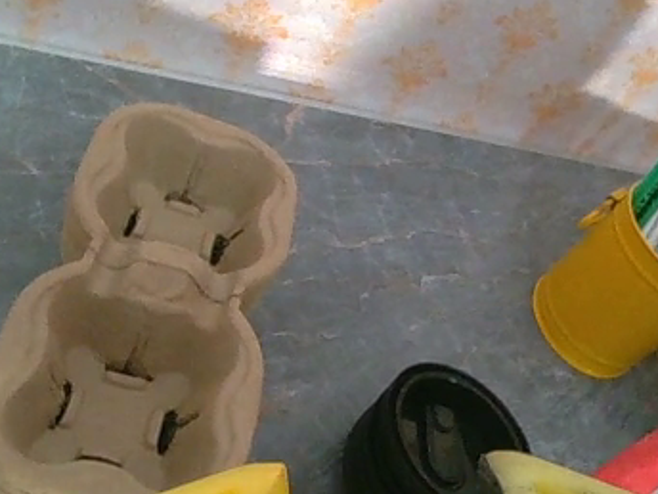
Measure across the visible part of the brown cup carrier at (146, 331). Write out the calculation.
Real span ≈ 10.2 cm
Endpoints: (20, 297), (260, 363)
Span in the image = √((260 − 20)² + (363 − 297)²) = 249 px
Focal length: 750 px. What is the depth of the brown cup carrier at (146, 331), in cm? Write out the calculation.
Depth = focal length × real span ÷ span in the image = 750 × 10.2 ÷ 249 = 30.7 cm
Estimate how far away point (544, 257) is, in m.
0.596
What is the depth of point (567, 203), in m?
0.653
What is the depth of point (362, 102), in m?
0.620
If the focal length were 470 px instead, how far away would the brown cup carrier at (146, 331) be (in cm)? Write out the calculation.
Depth = focal length × real span ÷ span in the image = 470 × 10.2 ÷ 249 = 19.3 cm
